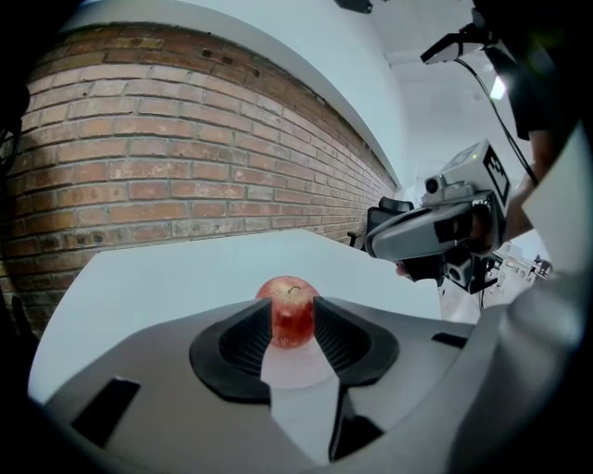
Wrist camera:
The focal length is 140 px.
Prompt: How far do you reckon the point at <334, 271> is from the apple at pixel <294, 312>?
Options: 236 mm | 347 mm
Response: 236 mm

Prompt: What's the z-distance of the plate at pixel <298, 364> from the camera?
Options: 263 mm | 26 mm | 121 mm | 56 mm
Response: 121 mm

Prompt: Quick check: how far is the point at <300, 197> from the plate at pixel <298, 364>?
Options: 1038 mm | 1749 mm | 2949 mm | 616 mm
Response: 616 mm

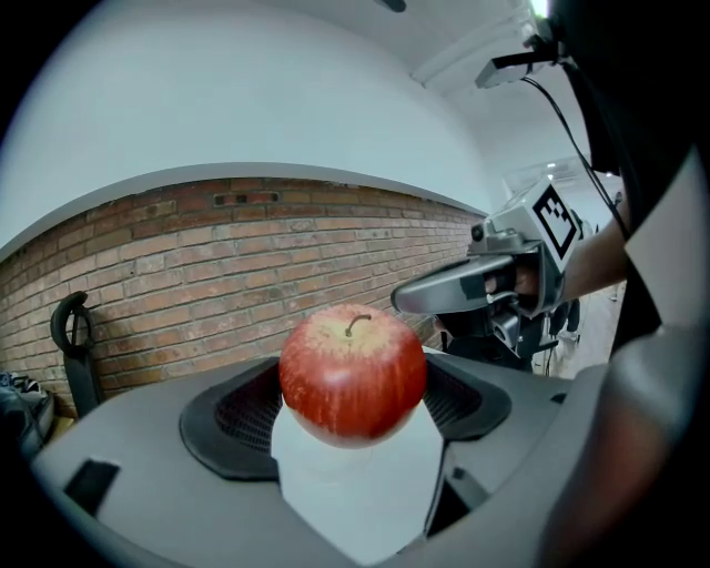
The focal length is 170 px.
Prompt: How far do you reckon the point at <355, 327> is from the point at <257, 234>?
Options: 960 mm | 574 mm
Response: 574 mm

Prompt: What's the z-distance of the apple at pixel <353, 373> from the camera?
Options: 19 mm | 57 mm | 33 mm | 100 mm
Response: 57 mm

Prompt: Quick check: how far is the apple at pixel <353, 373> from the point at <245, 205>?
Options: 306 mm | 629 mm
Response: 629 mm

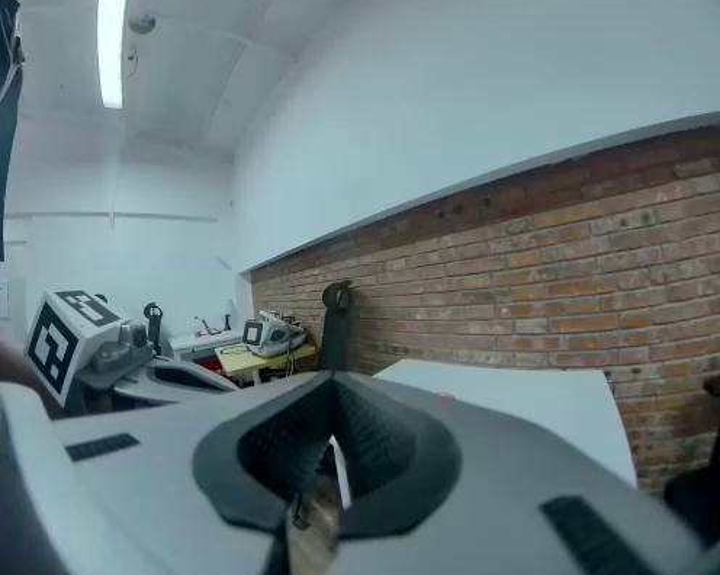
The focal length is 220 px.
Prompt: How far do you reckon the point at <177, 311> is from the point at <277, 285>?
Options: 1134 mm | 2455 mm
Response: 1134 mm

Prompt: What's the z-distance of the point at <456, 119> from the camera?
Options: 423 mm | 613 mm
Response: 613 mm

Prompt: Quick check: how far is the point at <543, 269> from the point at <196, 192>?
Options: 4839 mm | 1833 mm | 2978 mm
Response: 2978 mm

